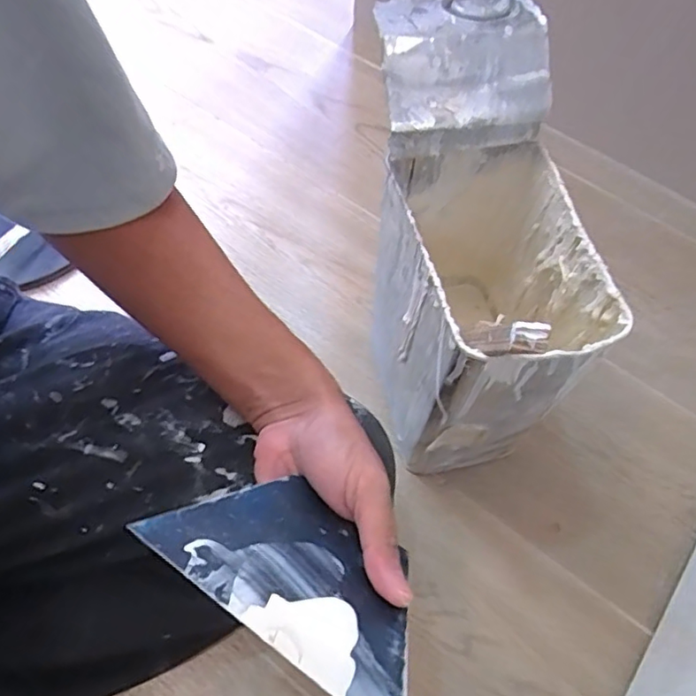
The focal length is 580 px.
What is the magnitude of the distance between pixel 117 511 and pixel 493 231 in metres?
0.327

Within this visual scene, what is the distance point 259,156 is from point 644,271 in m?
0.440

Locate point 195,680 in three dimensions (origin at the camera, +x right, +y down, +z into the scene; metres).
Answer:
(-0.119, 0.258, 0.453)

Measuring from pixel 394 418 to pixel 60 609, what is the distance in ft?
0.940

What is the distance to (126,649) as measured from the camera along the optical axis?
16.07 inches

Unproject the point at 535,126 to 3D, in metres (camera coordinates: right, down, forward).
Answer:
(0.119, -0.140, 0.367)

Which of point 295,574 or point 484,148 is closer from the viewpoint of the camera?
point 295,574

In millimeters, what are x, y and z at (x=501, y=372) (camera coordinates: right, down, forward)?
(87, 14, 325)

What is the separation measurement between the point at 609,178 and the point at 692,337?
0.226m

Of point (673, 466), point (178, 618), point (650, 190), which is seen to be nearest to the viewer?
point (178, 618)

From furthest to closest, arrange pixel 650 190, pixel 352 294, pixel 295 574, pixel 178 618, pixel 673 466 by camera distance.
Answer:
pixel 650 190 > pixel 352 294 > pixel 673 466 > pixel 178 618 > pixel 295 574

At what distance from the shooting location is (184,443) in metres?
0.383

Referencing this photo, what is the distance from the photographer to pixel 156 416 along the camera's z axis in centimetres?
39.2

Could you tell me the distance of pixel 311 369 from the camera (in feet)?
1.207

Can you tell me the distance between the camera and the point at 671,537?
0.487 meters

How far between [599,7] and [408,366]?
313mm

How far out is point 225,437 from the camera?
1.280 feet

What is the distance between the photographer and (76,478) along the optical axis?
36.6 centimetres

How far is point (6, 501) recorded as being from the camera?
35.2 centimetres

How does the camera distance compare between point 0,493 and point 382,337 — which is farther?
point 382,337

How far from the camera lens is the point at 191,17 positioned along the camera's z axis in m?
0.748

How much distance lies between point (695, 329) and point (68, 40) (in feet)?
1.876

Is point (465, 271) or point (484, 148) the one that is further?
point (465, 271)
